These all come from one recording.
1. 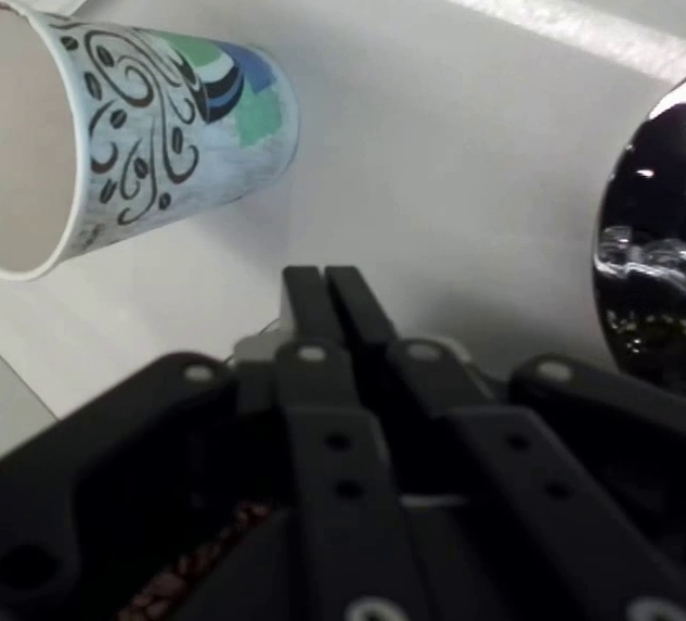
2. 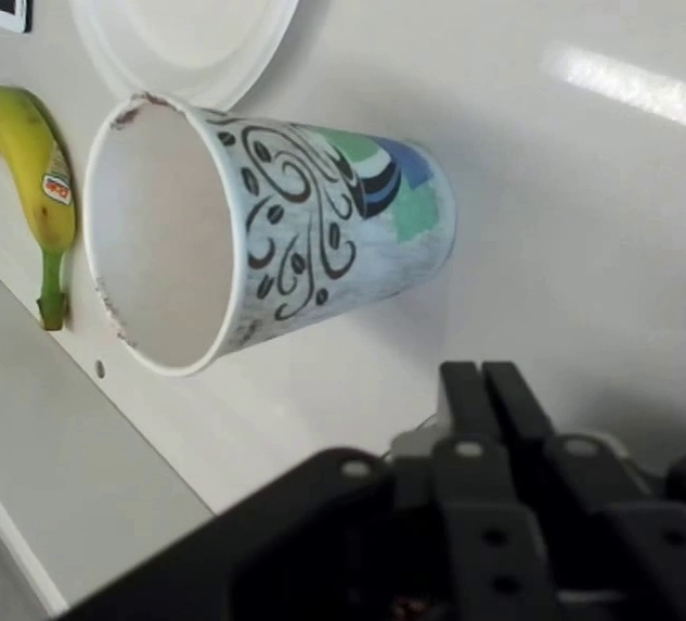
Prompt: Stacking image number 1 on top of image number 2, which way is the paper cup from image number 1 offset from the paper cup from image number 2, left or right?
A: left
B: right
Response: A

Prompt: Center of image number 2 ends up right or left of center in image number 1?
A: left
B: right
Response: A

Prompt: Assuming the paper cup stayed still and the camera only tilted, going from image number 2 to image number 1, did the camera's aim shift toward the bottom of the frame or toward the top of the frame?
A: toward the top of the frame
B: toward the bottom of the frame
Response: B

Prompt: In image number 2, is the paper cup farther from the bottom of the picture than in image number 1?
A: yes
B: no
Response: B

